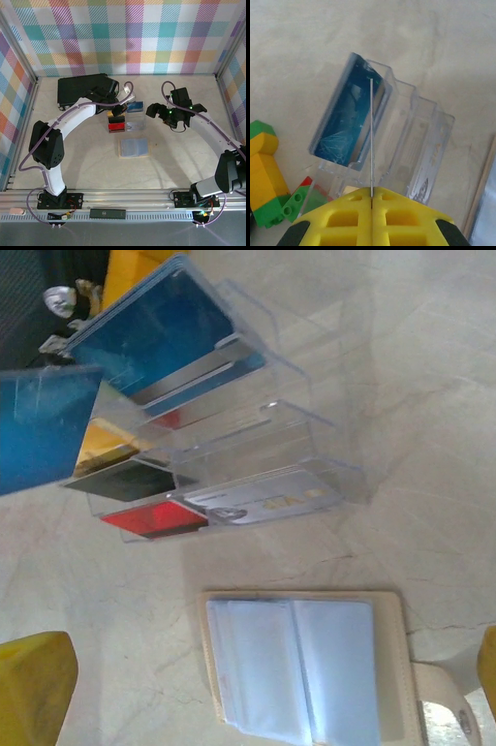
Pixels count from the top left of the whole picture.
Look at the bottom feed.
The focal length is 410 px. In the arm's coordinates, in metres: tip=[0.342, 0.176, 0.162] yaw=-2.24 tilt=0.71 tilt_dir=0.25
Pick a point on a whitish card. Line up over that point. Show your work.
Whitish card: pixel (263, 498)
Where the gripper would land: (433, 550)
Error right in the picture ≈ -0.086 m
Error up in the picture ≈ 0.029 m
Picture right, in the arm's axes = (cos(yaw), sin(yaw)) = (cos(-2.24), sin(-2.24)) = (-0.620, -0.784)
Picture up, in the arm's axes = (-sin(yaw), cos(yaw)) = (0.784, -0.620)
Move = error right × picture right + error up × picture up = -0.086 × (-0.620, -0.784) + 0.029 × (0.784, -0.620) = (0.076, 0.049) m
Target = tip + move = (0.342, 0.176) + (0.076, 0.049) = (0.418, 0.225) m
Distance to move = √(0.076² + 0.049²) = 0.090 m
Lined up before the move (within 0.02 m)? 0.090 ≥ 0.02, so no
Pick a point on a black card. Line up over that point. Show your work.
Black card: pixel (117, 480)
Where the gripper would land: (433, 550)
Error right in the picture ≈ -0.185 m
Error up in the picture ≈ 0.041 m
Picture right, in the arm's axes = (cos(yaw), sin(yaw)) = (cos(-2.24), sin(-2.24)) = (-0.620, -0.784)
Picture up, in the arm's axes = (-sin(yaw), cos(yaw)) = (0.784, -0.620)
Move = error right × picture right + error up × picture up = -0.185 × (-0.620, -0.784) + 0.041 × (0.784, -0.620) = (0.147, 0.120) m
Target = tip + move = (0.342, 0.176) + (0.147, 0.120) = (0.489, 0.296) m
Distance to move = √(0.147² + 0.120²) = 0.190 m
Lined up before the move (within 0.02 m)? 0.190 ≥ 0.02, so no
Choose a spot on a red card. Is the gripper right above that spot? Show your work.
Red card: pixel (155, 519)
Where the gripper would land: (433, 550)
Error right in the picture ≈ -0.183 m
Error up in the picture ≈ 0.012 m
Picture right, in the arm's axes = (cos(yaw), sin(yaw)) = (cos(-2.24), sin(-2.24)) = (-0.620, -0.784)
Picture up, in the arm's axes = (-sin(yaw), cos(yaw)) = (0.784, -0.620)
Move = error right × picture right + error up × picture up = -0.183 × (-0.620, -0.784) + 0.012 × (0.784, -0.620) = (0.123, 0.136) m
Target = tip + move = (0.342, 0.176) + (0.123, 0.136) = (0.465, 0.312) m
Distance to move = √(0.123² + 0.136²) = 0.183 m
Lined up (within 0.02 m)? 0.183 ≥ 0.02, so no
